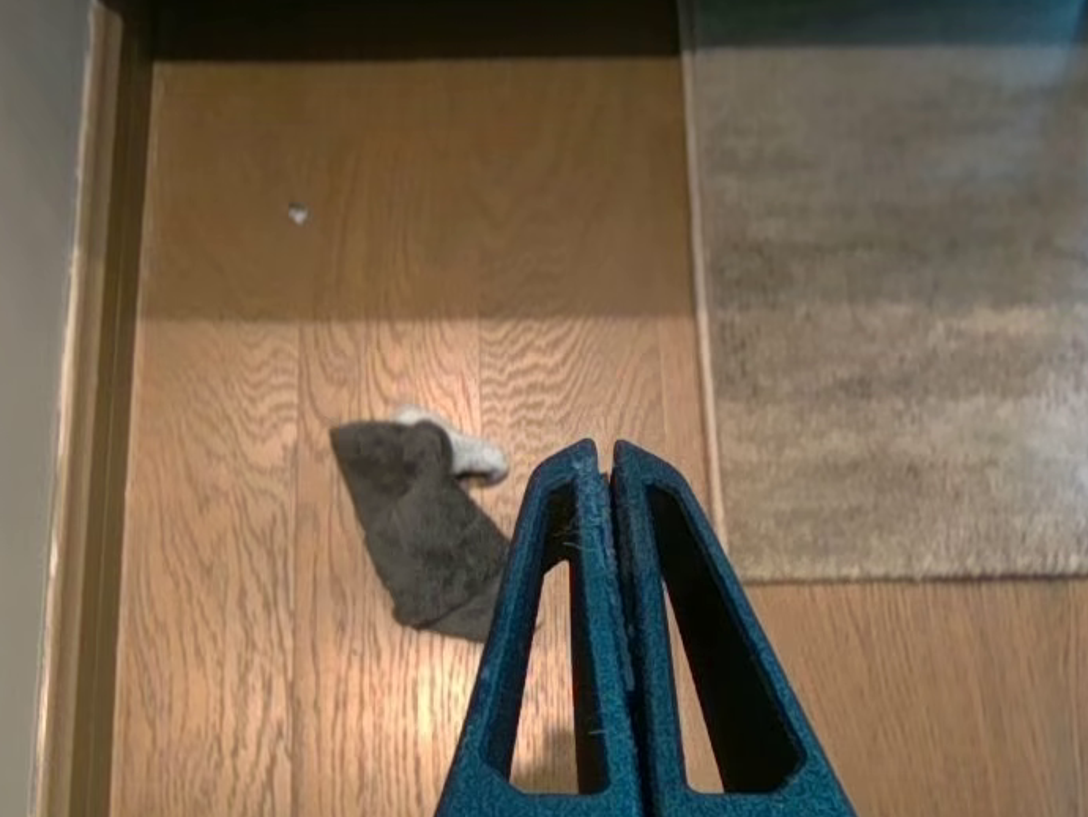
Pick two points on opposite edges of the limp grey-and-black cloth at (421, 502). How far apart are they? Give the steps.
True size ≈ 15.4 cm
Edge pixels: (393, 423), (472, 640)
Size in the image = √((472 − 393)² + (640 − 423)²) = 231 px
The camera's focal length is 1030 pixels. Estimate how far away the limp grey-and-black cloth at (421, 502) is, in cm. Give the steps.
Depth = focal length × true size ÷ size in the image = 1030 × 15.4 ÷ 231 = 68.7 cm
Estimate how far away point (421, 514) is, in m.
0.652
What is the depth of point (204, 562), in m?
0.693
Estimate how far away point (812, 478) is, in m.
0.703
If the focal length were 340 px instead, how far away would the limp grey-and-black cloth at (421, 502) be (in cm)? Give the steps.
Depth = focal length × true size ÷ size in the image = 340 × 15.4 ÷ 231 = 22.7 cm
